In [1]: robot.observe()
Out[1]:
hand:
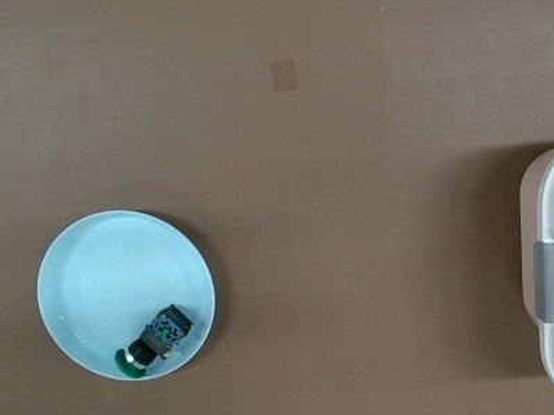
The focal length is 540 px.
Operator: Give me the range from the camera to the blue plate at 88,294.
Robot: 57.8 cm.
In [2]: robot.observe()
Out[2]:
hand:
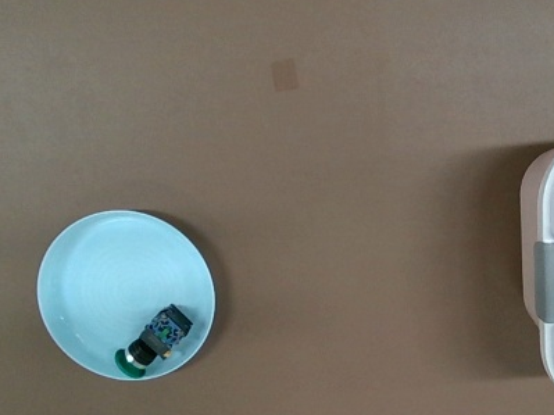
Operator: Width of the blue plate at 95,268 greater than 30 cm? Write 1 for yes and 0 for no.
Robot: 0
